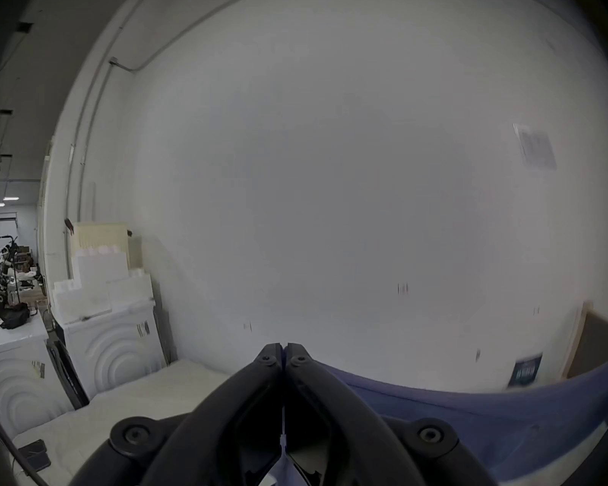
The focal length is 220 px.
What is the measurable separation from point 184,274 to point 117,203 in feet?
3.558

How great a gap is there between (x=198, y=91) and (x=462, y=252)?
1.524 meters

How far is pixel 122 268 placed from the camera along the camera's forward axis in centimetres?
87.9

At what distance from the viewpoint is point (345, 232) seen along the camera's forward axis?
743 millimetres

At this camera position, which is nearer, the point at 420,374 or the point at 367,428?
the point at 367,428

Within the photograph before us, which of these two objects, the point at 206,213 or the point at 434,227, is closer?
the point at 434,227

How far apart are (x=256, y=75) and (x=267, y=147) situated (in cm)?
43.9

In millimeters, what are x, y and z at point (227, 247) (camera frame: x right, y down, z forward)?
(-339, 20, 919)

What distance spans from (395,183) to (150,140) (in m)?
1.539

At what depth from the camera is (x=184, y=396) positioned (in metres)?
0.645

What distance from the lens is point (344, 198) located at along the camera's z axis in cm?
74.0

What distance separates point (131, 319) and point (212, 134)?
106.0cm

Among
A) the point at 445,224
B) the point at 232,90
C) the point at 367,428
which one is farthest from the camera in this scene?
the point at 232,90

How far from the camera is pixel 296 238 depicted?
0.807 m

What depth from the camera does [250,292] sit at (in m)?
0.889

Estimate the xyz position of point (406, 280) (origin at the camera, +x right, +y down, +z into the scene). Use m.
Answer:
(0.350, 0.122, 0.677)

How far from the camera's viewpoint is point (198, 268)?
3.252 ft

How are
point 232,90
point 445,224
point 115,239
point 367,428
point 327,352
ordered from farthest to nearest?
point 115,239, point 232,90, point 327,352, point 445,224, point 367,428

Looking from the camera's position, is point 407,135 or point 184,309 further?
point 184,309

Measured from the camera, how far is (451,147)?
0.596 meters

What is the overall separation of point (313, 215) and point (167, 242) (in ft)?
2.879

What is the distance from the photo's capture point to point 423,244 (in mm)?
654

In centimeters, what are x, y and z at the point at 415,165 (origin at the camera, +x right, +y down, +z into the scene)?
(38.4, -26.3, 64.8)
